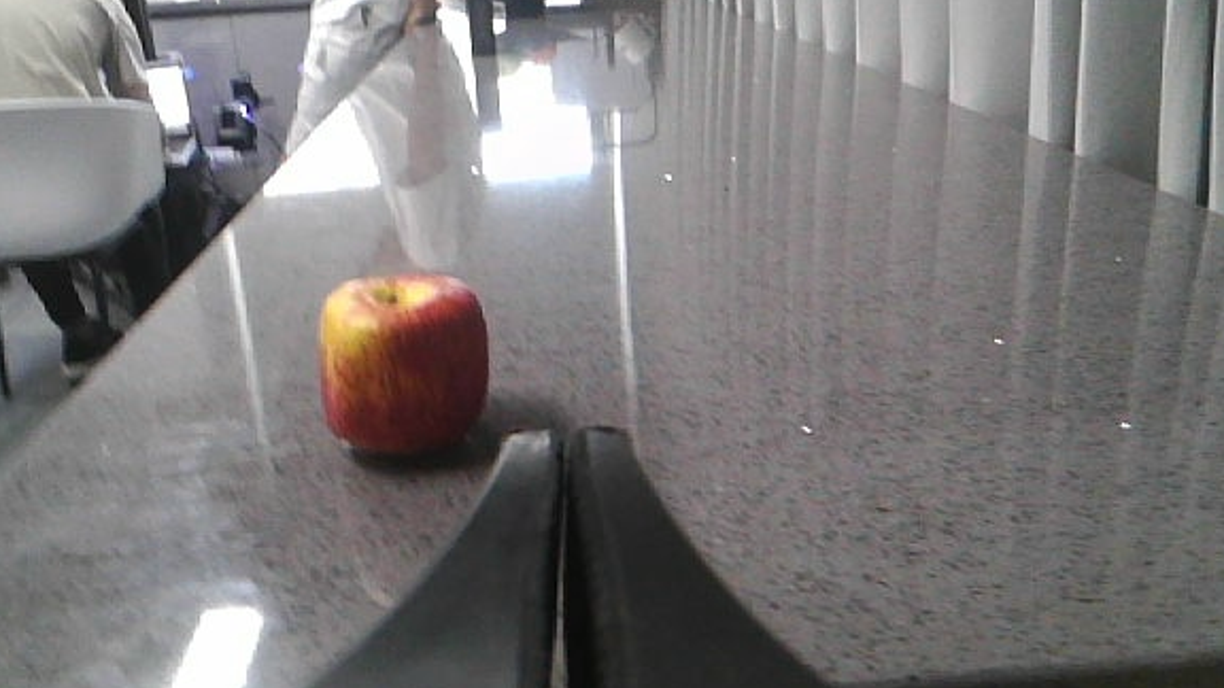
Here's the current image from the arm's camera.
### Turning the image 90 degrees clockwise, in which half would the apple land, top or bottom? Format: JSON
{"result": "top"}

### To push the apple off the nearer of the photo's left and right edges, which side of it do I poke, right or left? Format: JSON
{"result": "right"}

